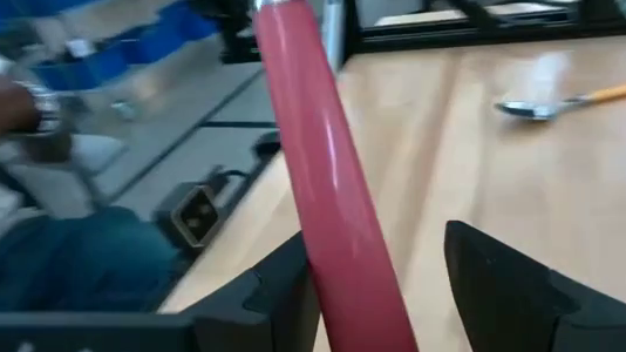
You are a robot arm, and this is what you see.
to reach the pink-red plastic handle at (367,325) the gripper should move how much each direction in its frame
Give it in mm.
6 mm left / 6 mm down / 30 mm back
